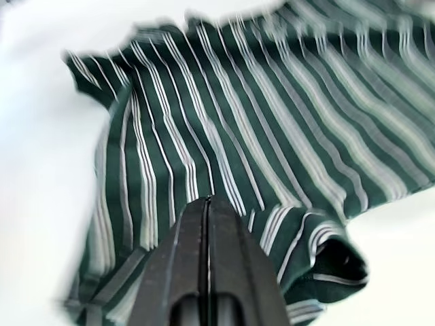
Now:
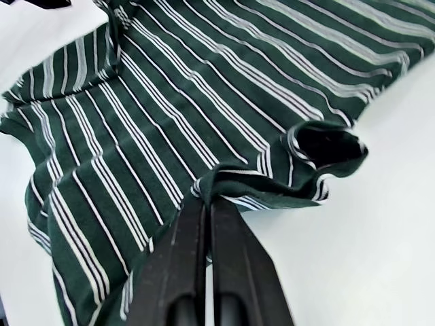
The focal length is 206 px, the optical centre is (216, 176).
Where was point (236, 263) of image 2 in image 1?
on the gripper
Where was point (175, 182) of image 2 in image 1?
hidden
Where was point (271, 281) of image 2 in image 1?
on the gripper
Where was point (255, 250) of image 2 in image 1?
on the gripper
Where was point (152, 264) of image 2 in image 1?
on the gripper
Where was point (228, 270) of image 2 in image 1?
on the gripper
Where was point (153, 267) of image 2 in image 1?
on the gripper
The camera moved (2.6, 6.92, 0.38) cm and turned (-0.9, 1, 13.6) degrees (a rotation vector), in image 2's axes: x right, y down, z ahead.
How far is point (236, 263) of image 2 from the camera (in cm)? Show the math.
Match in image 1: it moves with the camera, so can't triangulate
Estimated depth ≈ 5.8 cm
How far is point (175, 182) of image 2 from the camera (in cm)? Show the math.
Match in image 1: hidden, so can't triangulate
Estimated depth ≈ 18.4 cm
